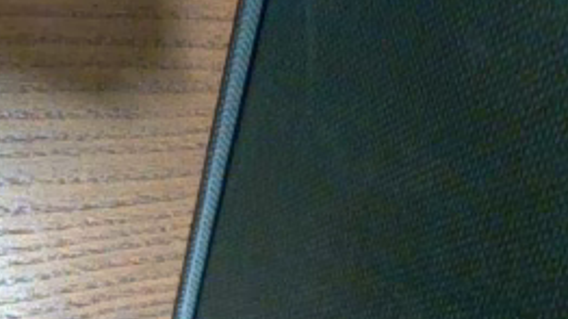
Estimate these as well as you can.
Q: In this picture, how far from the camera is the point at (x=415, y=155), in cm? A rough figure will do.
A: 10 cm
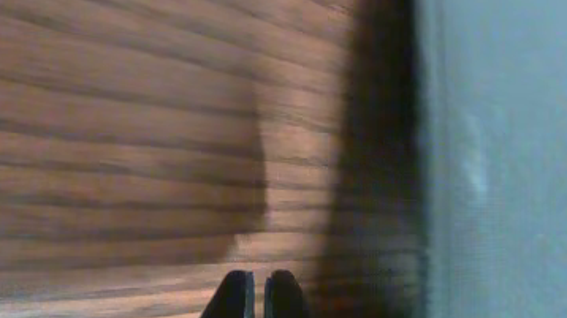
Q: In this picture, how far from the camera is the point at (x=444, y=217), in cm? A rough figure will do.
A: 10 cm
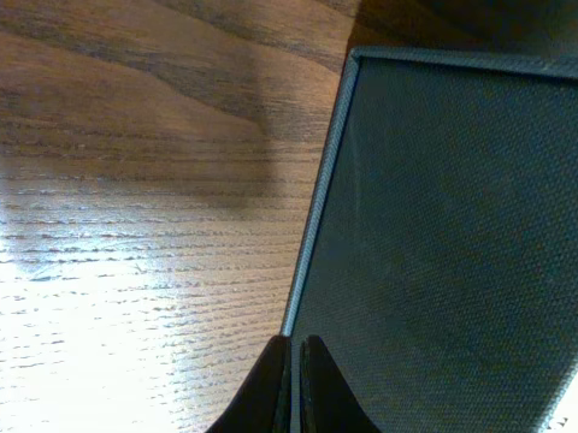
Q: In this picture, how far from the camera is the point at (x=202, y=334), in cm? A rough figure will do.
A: 13 cm
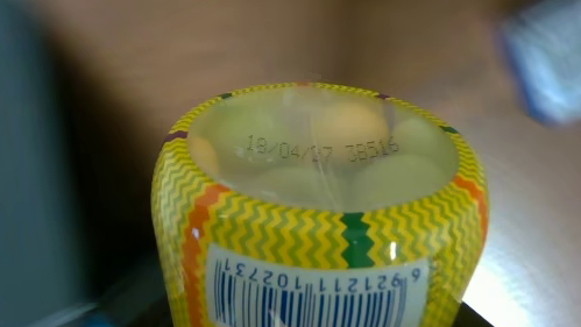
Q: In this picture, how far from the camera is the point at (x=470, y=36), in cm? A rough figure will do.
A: 16 cm
